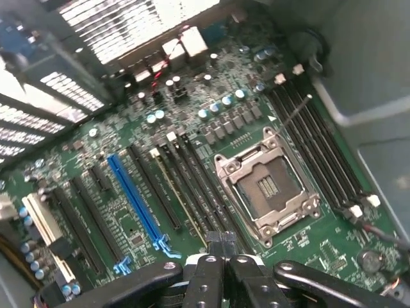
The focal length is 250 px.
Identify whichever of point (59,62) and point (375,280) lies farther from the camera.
point (375,280)
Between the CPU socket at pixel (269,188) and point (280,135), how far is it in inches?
2.1
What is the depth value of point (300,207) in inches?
9.6
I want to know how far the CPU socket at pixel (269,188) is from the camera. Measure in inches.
9.7
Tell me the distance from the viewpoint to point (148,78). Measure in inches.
9.4
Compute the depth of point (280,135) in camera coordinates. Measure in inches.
9.9
